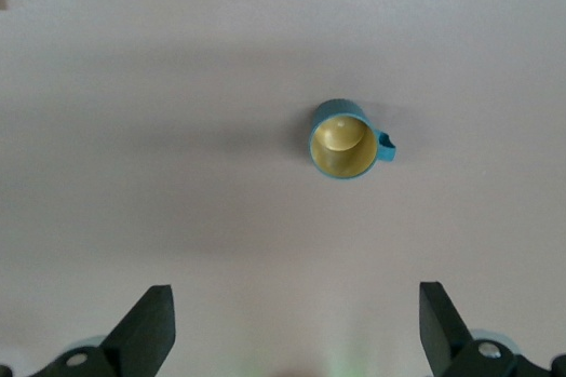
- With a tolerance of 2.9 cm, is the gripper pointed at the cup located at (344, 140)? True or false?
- False
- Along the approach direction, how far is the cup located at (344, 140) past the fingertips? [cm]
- 41.3 cm
